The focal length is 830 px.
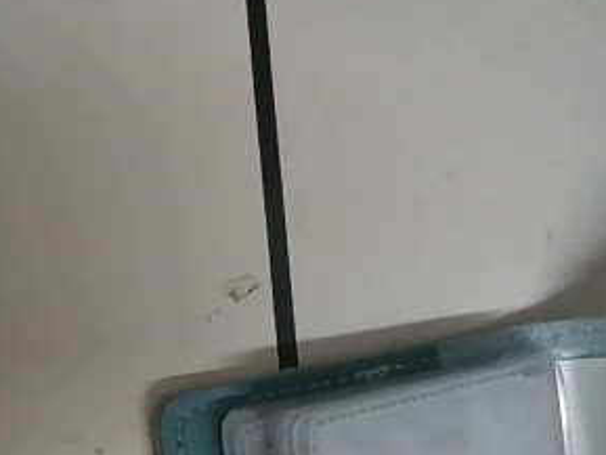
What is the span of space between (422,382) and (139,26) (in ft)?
0.264

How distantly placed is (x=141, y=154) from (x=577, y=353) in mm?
100

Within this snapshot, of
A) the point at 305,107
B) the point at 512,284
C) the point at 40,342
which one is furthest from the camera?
the point at 512,284

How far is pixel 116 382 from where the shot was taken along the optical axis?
139 mm

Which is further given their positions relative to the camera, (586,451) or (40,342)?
(586,451)

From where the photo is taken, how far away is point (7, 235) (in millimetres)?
132

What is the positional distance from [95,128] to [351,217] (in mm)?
52

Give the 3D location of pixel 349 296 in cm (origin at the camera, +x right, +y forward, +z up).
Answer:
(0.9, 16.0, -1.3)

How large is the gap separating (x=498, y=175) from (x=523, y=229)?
1.3 centimetres

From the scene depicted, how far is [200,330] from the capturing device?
0.147 metres

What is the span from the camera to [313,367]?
0.155m

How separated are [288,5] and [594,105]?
7.7cm

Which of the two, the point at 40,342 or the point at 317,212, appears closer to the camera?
the point at 40,342

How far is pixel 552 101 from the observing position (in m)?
0.185

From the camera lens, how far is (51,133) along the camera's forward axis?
13.6 cm

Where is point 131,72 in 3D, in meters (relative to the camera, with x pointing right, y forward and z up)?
(-0.030, 0.142, 0.027)

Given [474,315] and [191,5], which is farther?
[474,315]

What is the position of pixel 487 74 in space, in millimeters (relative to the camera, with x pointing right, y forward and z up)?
(38, 177, 32)

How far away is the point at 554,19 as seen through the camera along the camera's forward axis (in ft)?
0.609

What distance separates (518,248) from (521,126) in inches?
1.02

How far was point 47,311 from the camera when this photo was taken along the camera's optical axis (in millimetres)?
135

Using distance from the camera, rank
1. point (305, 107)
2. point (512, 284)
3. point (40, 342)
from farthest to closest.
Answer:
point (512, 284) → point (305, 107) → point (40, 342)

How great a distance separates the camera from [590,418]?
0.575ft
